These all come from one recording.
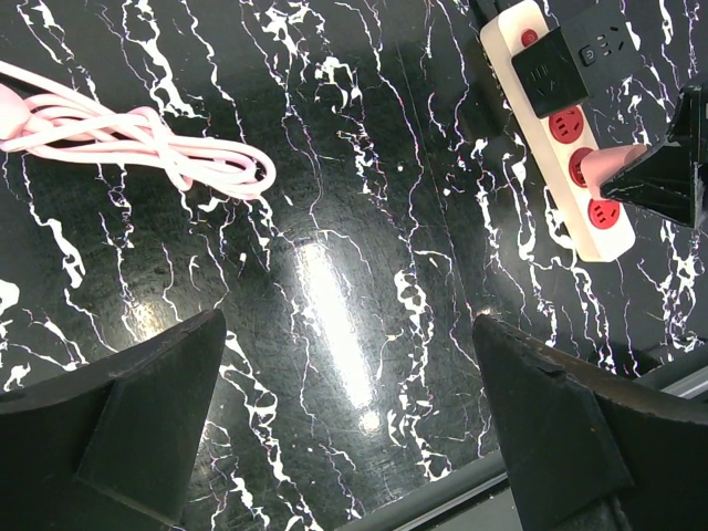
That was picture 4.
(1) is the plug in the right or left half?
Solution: right
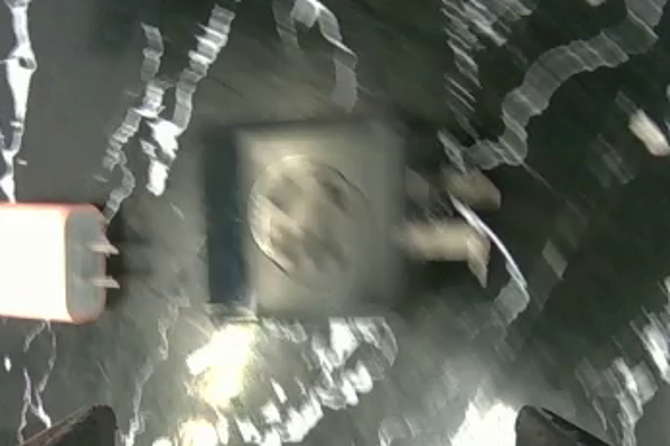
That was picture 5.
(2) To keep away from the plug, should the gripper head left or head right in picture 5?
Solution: right
